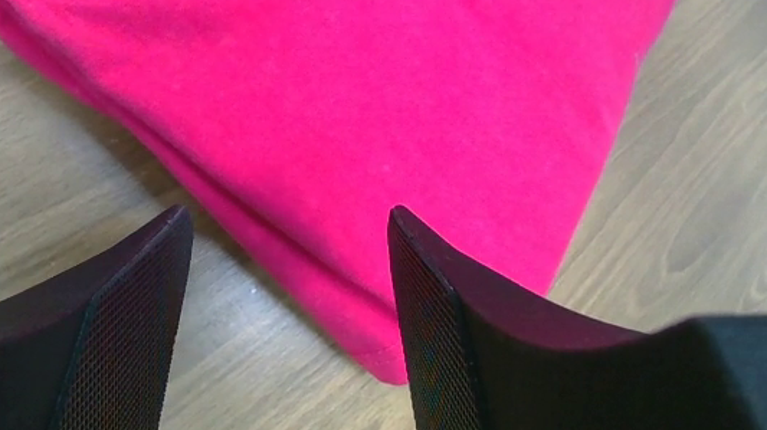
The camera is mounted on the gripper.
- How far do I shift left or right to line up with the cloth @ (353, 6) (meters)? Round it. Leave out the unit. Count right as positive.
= +0.02
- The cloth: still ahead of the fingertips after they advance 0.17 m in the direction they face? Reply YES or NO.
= NO
